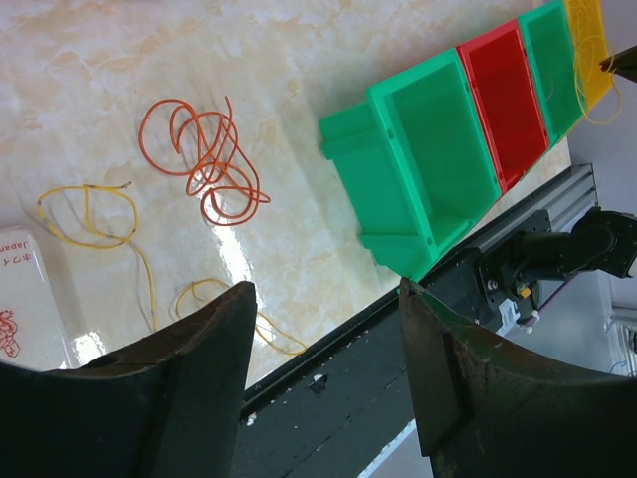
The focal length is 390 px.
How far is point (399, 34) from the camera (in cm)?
40.0
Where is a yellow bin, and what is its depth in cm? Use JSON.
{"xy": [591, 47], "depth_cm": 51.2}
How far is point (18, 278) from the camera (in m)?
0.191
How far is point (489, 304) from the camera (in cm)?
48.3
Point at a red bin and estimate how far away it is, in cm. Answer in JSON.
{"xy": [494, 57], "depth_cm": 41.3}
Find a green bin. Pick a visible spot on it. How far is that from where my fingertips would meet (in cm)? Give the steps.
Where the fingertips would meet: pixel (326, 289), depth ≈ 14.9 cm
Green bin: pixel (432, 174), depth ≈ 40.1 cm
Forward = object depth - fingertip depth = 40.1 - 14.9 = 25.2 cm
Right of the fingertips ≈ 11.1 cm
Down from the fingertips ≈ -8.6 cm
Distance = sqrt(forward^2 + right^2 + down^2) = sqrt(25.2^2 + 11.1^2 + (-8.6)^2) = 28.8 cm
